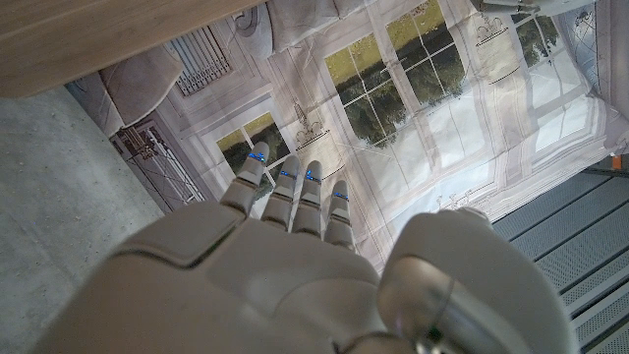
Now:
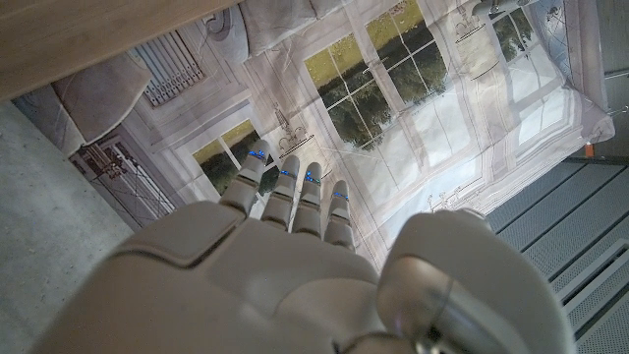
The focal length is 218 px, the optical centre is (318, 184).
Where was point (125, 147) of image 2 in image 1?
[157, 132]
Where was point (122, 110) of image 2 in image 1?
[157, 98]
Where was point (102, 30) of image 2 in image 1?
[146, 25]
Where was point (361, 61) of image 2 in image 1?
[379, 61]
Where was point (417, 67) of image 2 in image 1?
[435, 69]
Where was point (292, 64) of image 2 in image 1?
[313, 61]
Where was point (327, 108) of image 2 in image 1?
[344, 105]
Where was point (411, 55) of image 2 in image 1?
[429, 57]
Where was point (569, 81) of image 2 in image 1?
[595, 89]
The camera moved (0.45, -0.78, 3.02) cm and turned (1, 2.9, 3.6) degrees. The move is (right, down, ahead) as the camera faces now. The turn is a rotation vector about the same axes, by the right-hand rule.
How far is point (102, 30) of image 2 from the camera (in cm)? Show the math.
Match in image 1: (146, 25)
Lens distortion: small, but non-square pixels can throw off triangulation
Depth by eye ≈ 38.2 cm
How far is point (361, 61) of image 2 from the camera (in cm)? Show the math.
Match in image 1: (379, 61)
Lens distortion: small, but non-square pixels can throw off triangulation
Depth by eye ≈ 59.3 cm
